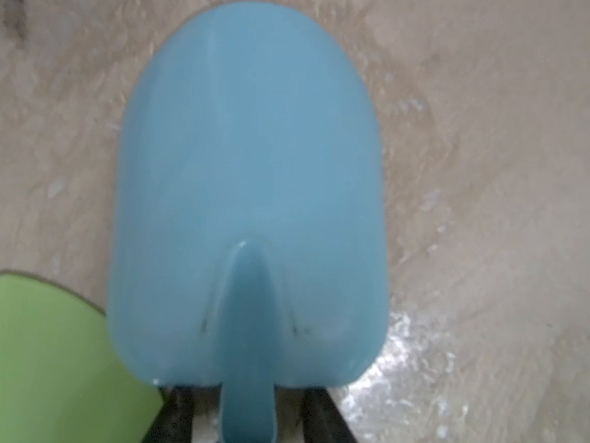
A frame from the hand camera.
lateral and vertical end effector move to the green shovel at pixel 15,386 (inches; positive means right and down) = (-3, +0)
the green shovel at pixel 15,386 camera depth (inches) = 4
